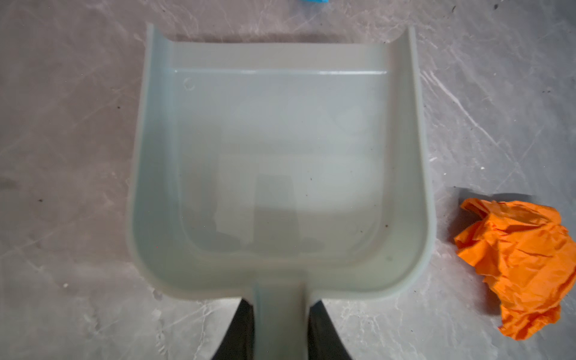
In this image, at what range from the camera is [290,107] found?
10.8 centimetres

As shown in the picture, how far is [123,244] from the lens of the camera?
5.07 inches

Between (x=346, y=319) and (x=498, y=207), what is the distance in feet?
0.467

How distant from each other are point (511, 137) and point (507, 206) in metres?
0.055

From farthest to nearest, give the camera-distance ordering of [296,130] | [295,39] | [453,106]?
1. [453,106]
2. [295,39]
3. [296,130]

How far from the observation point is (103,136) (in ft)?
0.401

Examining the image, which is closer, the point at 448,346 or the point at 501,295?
the point at 501,295

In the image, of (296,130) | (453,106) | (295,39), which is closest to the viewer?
(296,130)

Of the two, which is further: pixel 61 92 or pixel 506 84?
pixel 506 84

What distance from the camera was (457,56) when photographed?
15.5 centimetres

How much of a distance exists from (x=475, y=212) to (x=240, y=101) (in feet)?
0.648

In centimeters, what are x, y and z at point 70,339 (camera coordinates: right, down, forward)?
(-13.4, 9.8, 12.8)

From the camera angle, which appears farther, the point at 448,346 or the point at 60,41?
the point at 448,346

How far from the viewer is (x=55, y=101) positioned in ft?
0.383

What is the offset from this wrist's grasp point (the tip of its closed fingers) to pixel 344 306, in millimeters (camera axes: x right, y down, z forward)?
(51, 44, 63)

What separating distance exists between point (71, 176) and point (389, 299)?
0.237 metres

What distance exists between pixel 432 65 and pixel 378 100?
82mm

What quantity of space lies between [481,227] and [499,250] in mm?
15

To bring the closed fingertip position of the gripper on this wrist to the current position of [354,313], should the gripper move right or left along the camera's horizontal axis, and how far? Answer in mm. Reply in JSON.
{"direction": "right", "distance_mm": 59}

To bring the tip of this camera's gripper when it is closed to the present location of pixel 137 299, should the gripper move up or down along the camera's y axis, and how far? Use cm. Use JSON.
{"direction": "down", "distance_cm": 2.5}

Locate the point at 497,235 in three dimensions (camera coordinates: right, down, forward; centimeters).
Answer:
(15.1, 3.8, 14.0)

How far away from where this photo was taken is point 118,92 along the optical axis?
122 millimetres

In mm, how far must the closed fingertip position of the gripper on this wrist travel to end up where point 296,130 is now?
76

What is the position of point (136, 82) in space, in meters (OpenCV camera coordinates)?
(-0.088, -0.053, 0.123)

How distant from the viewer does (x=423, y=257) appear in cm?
7.2

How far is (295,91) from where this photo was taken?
0.356 feet

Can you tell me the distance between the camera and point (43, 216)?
0.395 feet
